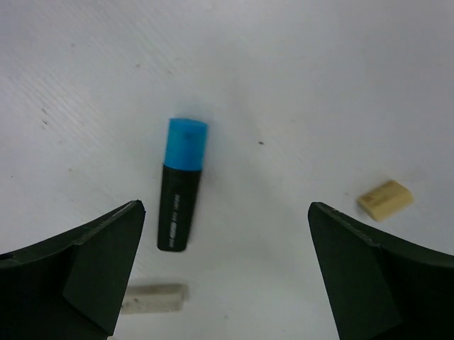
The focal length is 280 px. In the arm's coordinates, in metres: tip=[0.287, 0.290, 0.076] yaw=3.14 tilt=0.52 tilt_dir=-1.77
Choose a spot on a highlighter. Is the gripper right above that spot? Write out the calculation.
Highlighter: at (181, 185)
Going straight down, the gripper lands at: (216, 168)
Offset right in the image ≈ -0.025 m
Offset up in the image ≈ -0.007 m
Image right, in the arm's axes = (cos(yaw), sin(yaw)) = (cos(3.14), sin(3.14)) = (-1.000, 0.002)
Image up, in the arm's axes = (-sin(yaw), cos(yaw)) = (-0.002, -1.000)
Move = offset right · image right + offset up · image up = -0.025 · (-1.000, 0.002) + (-0.007) · (-0.002, -1.000) = (0.025, 0.007) m
Target = tip + move = (0.287, 0.290) + (0.025, 0.007) = (0.312, 0.297) m
Length of the move = √(0.025² + 0.007²) = 0.026 m
Lined up (within 0.02 m)? 0.026 ≥ 0.02, so no
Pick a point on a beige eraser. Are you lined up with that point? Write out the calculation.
Beige eraser: at (384, 199)
Going straight down, the gripper lands at: (216, 168)
Offset right in the image ≈ 0.129 m
Offset up in the image ≈ -0.026 m
Image right, in the arm's axes = (cos(yaw), sin(yaw)) = (cos(3.14), sin(3.14)) = (-1.000, 0.002)
Image up, in the arm's axes = (-sin(yaw), cos(yaw)) = (-0.002, -1.000)
Move = offset right · image right + offset up · image up = 0.129 · (-1.000, 0.002) + (-0.026) · (-0.002, -1.000) = (-0.129, 0.026) m
Target = tip + move = (0.287, 0.290) + (-0.129, 0.026) = (0.158, 0.316) m
Length of the move = √((-0.129)² + 0.026²) = 0.132 m
Lined up (within 0.02 m)? 0.132 ≥ 0.02, so no
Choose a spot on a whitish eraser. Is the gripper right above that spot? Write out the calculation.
Whitish eraser: at (152, 298)
Going straight down, the gripper lands at: (216, 168)
Offset right in the image ≈ -0.057 m
Offset up in the image ≈ -0.112 m
Image right, in the arm's axes = (cos(yaw), sin(yaw)) = (cos(3.14), sin(3.14)) = (-1.000, 0.002)
Image up, in the arm's axes = (-sin(yaw), cos(yaw)) = (-0.002, -1.000)
Move = offset right · image right + offset up · image up = -0.057 · (-1.000, 0.002) + (-0.112) · (-0.002, -1.000) = (0.057, 0.112) m
Target = tip + move = (0.287, 0.290) + (0.057, 0.112) = (0.344, 0.402) m
Length of the move = √(0.057² + 0.112²) = 0.126 m
Lined up (within 0.02 m)? 0.126 ≥ 0.02, so no
